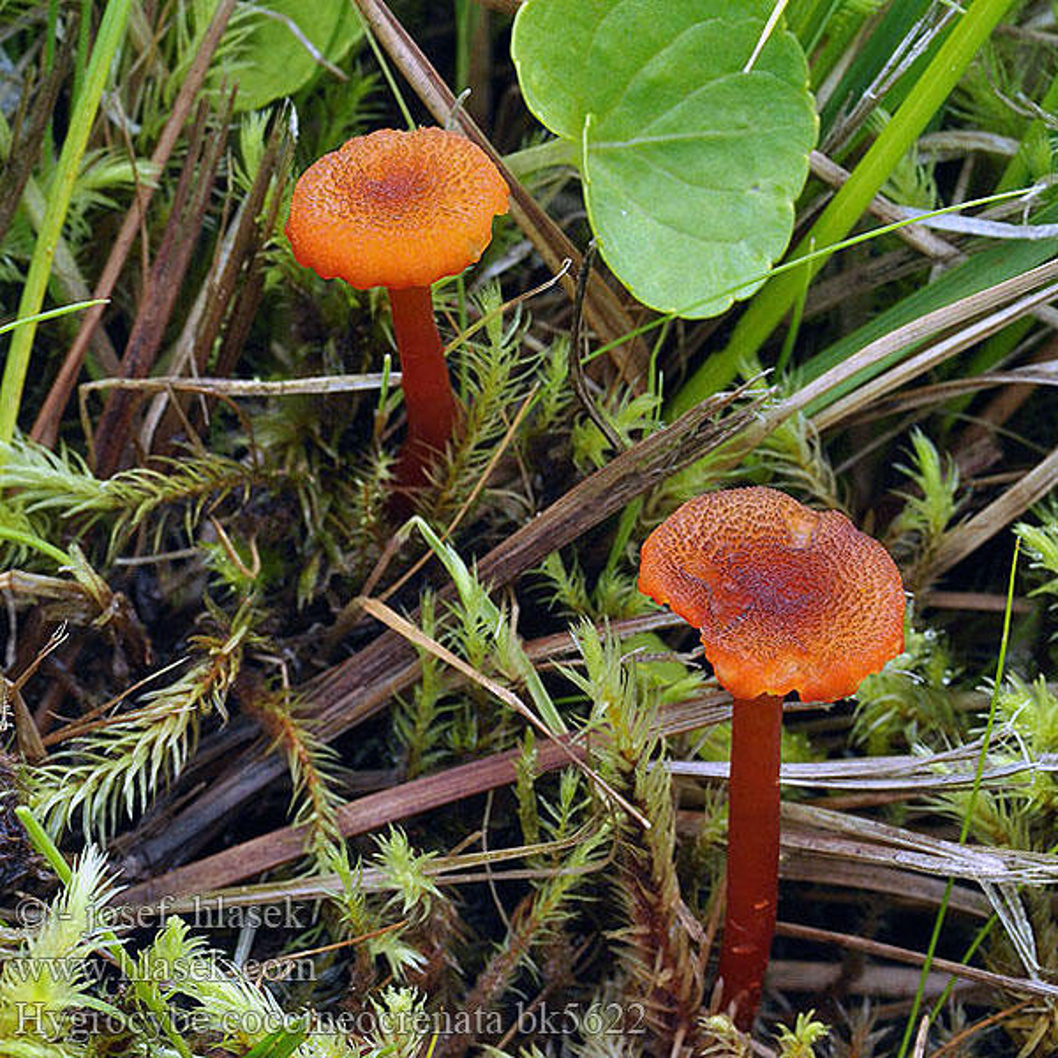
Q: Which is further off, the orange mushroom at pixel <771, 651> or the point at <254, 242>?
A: point at <254, 242>
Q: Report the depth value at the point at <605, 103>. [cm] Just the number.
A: 12.3
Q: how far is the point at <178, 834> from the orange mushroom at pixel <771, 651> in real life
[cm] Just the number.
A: 4.6
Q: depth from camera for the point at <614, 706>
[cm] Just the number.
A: 11.1
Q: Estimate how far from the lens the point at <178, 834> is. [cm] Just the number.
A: 12.3
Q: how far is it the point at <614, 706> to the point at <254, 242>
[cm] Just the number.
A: 4.7
